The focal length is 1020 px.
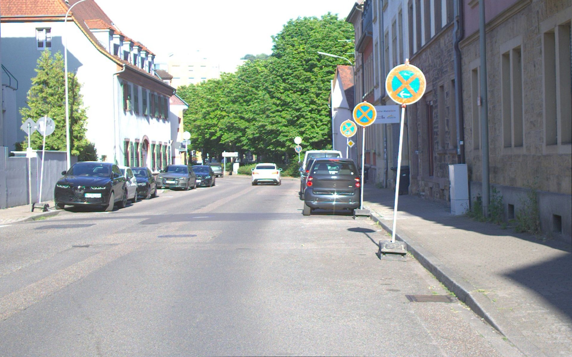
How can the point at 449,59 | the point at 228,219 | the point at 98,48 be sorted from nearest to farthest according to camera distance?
the point at 228,219 < the point at 449,59 < the point at 98,48

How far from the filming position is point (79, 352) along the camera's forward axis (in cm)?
896

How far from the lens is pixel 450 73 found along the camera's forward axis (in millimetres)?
28475

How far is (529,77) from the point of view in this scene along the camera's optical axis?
1917 cm

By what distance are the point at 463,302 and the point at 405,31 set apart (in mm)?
29542

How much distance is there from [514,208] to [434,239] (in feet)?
10.4

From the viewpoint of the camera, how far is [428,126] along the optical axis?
3417cm

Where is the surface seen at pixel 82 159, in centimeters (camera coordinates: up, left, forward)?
(67, 883, 4478)

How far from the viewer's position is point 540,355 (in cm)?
843

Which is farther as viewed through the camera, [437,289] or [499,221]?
[499,221]

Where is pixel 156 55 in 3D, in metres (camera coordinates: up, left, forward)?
(8.39, 8.99, 71.93)

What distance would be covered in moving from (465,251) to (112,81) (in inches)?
1724

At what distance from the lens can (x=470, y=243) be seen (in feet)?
54.7

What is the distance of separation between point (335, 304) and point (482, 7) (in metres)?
13.9

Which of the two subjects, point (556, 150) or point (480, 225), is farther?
point (480, 225)

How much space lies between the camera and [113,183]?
1299 inches

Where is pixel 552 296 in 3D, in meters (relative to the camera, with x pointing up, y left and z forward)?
(-1.28, -2.85, 10.84)

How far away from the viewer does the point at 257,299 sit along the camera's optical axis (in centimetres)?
1185

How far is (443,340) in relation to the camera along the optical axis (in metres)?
9.13

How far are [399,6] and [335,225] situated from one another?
22.2m

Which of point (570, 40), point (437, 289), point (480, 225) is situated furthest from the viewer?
point (480, 225)

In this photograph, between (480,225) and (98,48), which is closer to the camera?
(480,225)

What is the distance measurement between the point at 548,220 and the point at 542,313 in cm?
726
